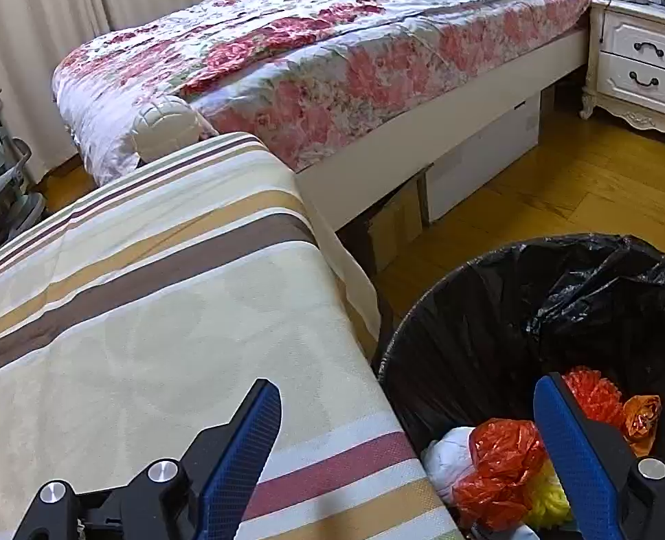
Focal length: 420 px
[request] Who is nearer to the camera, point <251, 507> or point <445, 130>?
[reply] Point <251, 507>.
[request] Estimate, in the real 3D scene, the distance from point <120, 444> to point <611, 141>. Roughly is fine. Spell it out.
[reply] One hundred seventy-six centimetres.
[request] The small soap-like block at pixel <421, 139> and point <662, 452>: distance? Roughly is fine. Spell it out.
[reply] Not in view.
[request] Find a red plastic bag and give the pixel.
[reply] <501, 468>
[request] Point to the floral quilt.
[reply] <365, 42>
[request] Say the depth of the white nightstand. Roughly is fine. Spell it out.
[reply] One hundred twelve centimetres.
